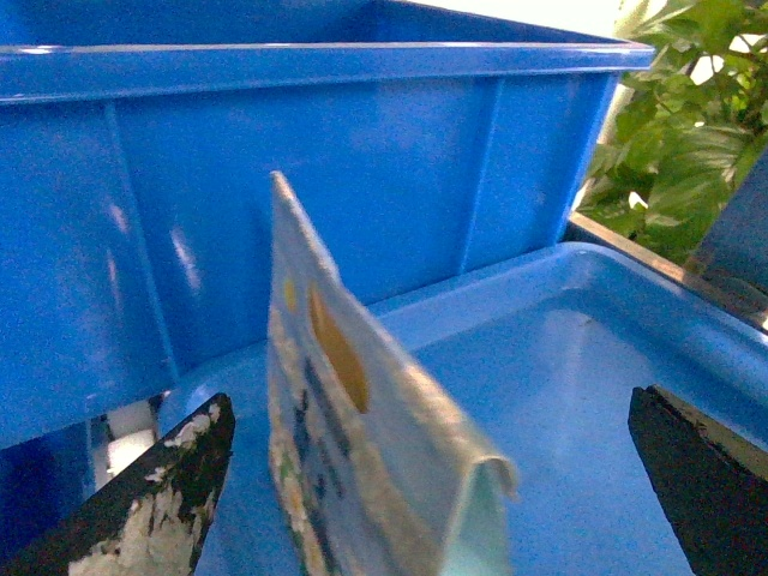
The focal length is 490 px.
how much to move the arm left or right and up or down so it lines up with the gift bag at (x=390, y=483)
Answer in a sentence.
It needs 1.0 cm left and 1.6 cm down.
